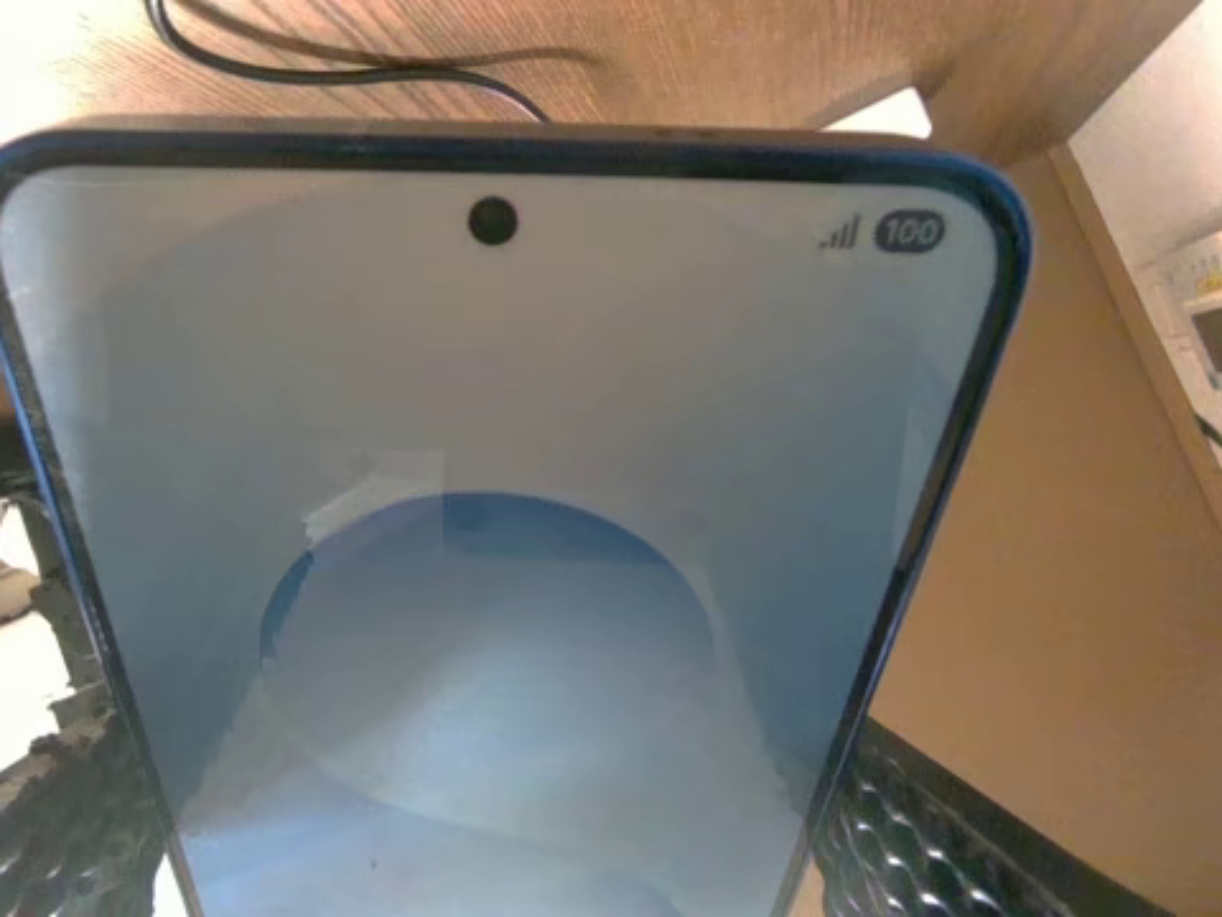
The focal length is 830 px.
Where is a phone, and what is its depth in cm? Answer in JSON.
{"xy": [500, 406], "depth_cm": 6.8}
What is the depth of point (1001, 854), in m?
0.065
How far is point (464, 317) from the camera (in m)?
0.064
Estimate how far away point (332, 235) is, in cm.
6.1
